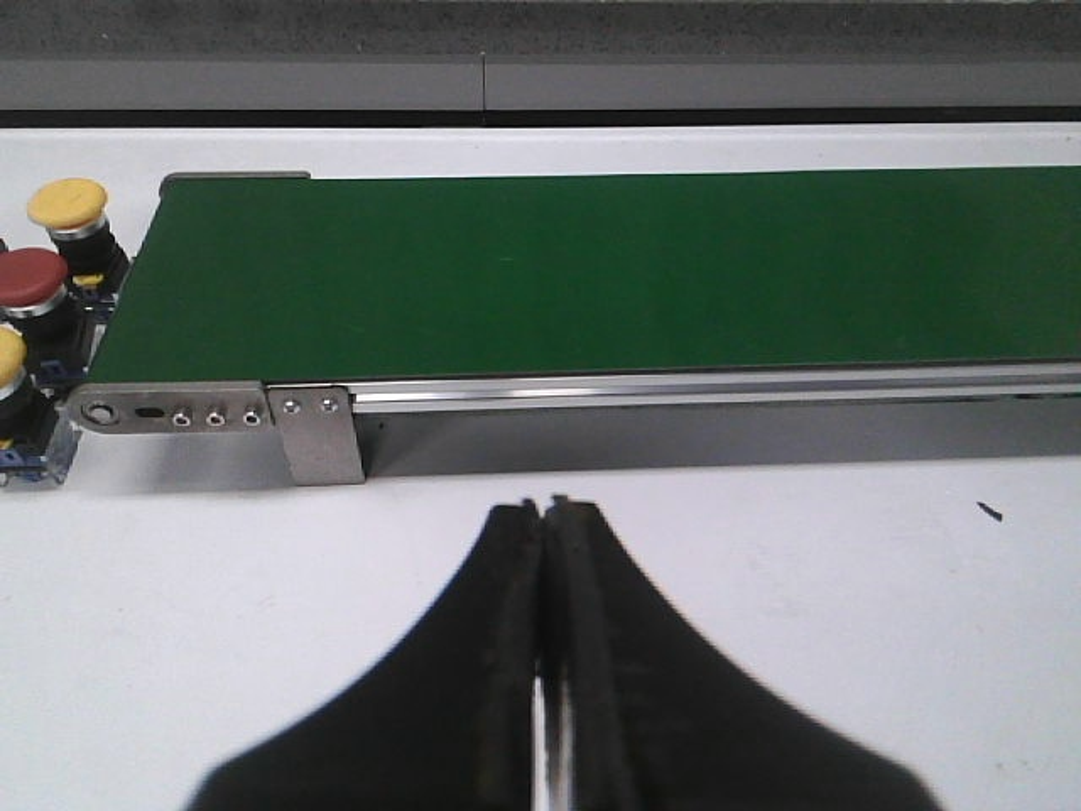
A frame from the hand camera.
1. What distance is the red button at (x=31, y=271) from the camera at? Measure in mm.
About 384 mm from the camera.
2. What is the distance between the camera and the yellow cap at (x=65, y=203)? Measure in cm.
Somewhere near 42.2 cm.
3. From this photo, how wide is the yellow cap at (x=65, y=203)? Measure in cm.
3.7 cm or so.
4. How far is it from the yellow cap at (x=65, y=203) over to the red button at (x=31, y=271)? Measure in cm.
About 5.5 cm.
